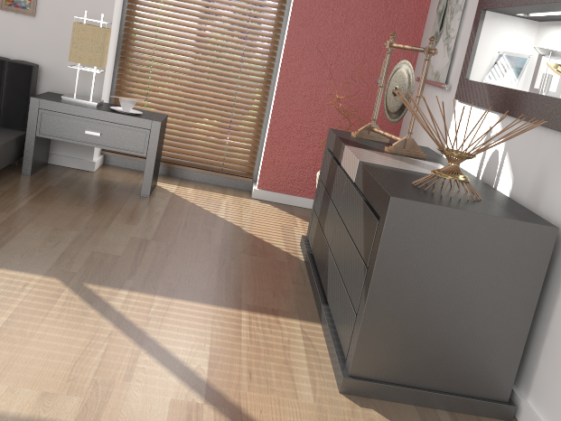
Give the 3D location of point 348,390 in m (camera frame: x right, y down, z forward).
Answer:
(0.20, 0.54, 2.36)

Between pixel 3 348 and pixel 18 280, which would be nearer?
pixel 3 348

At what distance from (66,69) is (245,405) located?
309 centimetres

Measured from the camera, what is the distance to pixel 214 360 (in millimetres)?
2420

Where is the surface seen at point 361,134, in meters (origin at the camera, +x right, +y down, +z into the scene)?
(0.38, -0.35, 3.74)

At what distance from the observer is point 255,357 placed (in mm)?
2503

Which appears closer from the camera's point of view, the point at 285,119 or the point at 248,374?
the point at 248,374

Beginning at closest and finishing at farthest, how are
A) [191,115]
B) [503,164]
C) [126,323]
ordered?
[126,323], [503,164], [191,115]

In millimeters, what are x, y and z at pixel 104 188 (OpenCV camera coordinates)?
(-973, -121, 4432)

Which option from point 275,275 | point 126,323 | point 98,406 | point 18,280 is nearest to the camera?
point 98,406

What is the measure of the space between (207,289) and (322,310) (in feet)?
1.50

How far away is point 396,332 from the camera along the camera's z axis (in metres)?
2.35

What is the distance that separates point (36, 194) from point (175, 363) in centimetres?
196

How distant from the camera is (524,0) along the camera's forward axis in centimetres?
311

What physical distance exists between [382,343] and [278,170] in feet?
8.90

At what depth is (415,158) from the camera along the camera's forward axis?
3.34 metres

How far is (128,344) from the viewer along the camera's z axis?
2.41 m

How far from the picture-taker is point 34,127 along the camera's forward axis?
431 cm

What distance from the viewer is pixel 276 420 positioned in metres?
2.11

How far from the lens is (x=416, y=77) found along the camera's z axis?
15.3ft

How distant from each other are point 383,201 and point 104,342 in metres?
0.93

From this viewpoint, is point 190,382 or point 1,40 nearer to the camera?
point 190,382

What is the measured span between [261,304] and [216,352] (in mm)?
569
